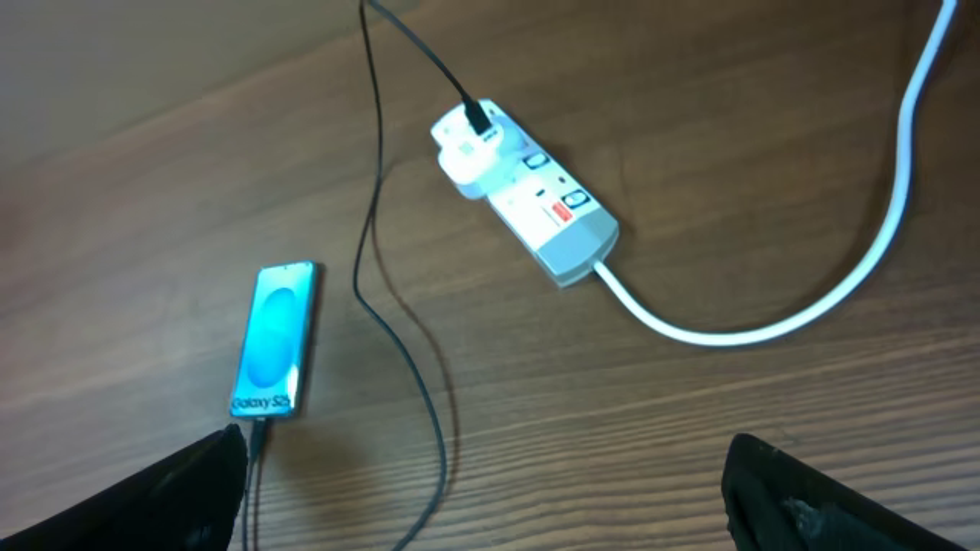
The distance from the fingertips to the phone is four hundred four millimetres.
